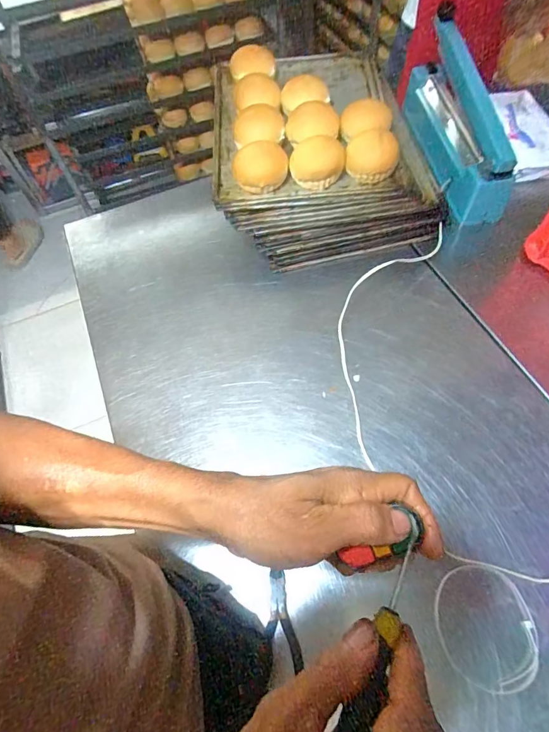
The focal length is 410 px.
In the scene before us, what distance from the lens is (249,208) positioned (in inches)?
27.34

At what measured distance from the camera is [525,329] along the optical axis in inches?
29.28

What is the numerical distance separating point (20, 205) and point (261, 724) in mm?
2295

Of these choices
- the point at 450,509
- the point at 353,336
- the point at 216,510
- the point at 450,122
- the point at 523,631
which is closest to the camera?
the point at 216,510

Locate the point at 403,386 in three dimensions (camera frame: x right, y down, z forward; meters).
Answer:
(0.200, 0.031, 0.628)

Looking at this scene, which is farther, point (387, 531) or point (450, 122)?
point (450, 122)

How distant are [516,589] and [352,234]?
56.6 cm

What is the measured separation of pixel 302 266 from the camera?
2.457ft

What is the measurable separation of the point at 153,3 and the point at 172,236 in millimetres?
823

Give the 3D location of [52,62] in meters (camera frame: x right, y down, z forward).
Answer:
(-0.734, -1.002, 1.339)

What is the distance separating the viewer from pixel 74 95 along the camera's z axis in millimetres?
1443

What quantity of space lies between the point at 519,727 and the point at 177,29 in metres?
1.67

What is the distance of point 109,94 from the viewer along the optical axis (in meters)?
1.44

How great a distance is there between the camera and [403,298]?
70.4 centimetres

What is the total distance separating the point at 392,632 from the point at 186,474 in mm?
149

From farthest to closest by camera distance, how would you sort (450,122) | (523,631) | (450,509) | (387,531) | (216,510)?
1. (450,122)
2. (450,509)
3. (523,631)
4. (216,510)
5. (387,531)

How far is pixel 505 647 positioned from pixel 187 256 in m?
0.76

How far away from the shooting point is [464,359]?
2.096 ft

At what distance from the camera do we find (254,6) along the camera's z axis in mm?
1229

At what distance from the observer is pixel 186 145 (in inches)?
58.21

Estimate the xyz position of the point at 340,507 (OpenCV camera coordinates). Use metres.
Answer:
(0.037, 0.079, 0.227)

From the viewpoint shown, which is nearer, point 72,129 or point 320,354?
point 320,354

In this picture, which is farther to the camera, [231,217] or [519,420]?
[231,217]
